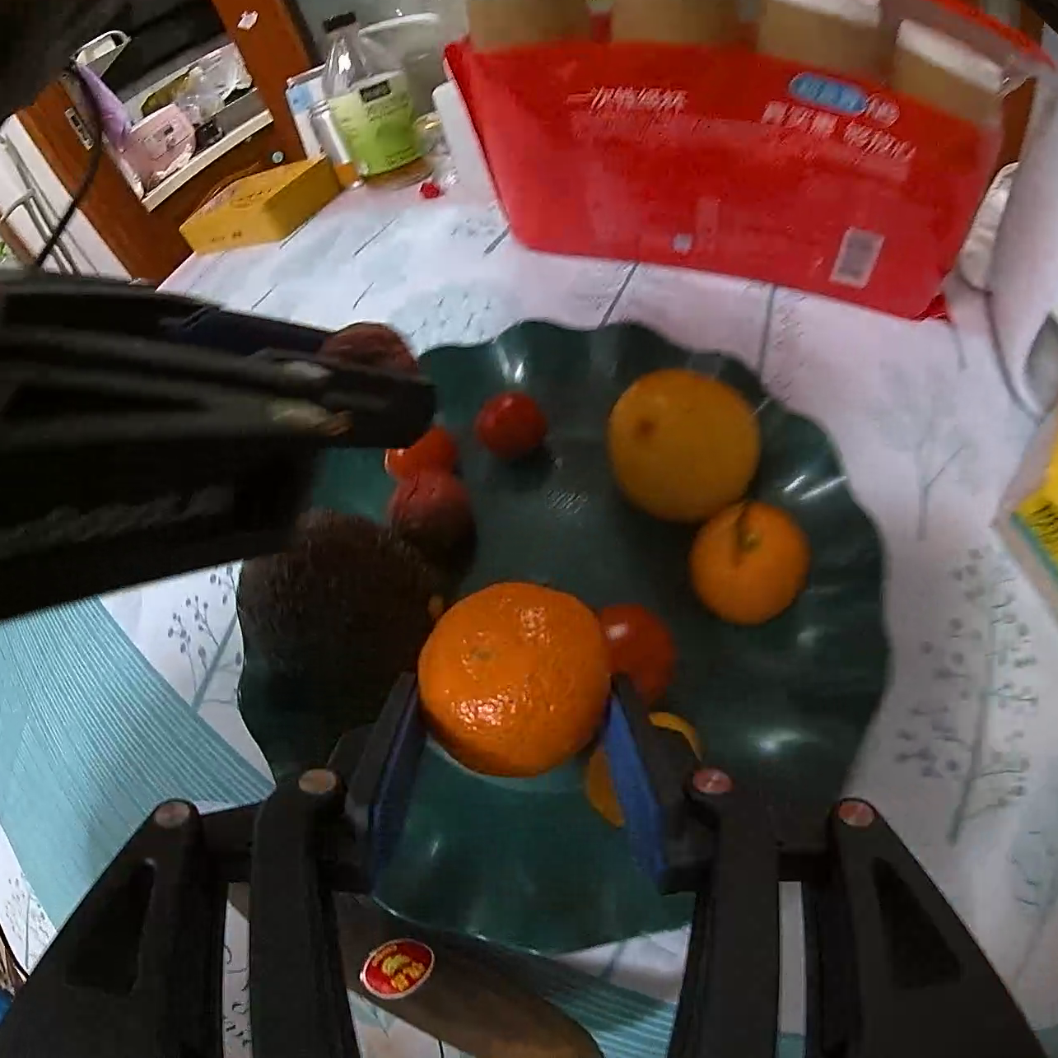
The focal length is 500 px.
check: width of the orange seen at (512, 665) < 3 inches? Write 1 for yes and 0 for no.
1
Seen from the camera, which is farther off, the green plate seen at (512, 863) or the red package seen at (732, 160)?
The red package.
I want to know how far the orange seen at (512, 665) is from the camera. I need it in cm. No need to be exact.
10 centimeters.
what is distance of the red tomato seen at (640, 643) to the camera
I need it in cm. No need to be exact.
14 centimeters.
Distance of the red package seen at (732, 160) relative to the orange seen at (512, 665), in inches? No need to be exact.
9 inches.
